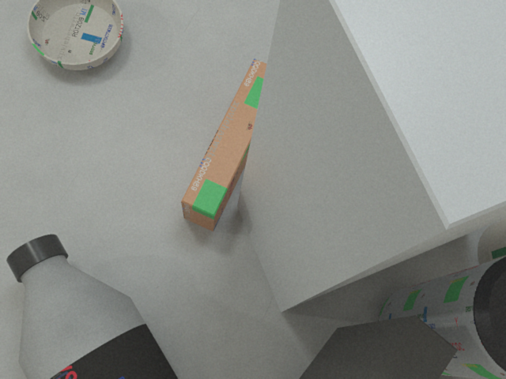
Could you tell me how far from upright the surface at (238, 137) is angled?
90°.

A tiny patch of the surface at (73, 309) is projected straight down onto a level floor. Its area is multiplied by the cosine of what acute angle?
33°.

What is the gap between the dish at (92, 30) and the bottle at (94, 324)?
12.0 centimeters.

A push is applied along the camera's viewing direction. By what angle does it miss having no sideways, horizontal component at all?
18°.

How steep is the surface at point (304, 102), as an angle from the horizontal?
90°.

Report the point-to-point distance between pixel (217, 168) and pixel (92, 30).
15.2 centimeters.

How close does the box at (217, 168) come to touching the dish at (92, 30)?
9.3 centimeters.

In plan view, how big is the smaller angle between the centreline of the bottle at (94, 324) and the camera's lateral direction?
57°.

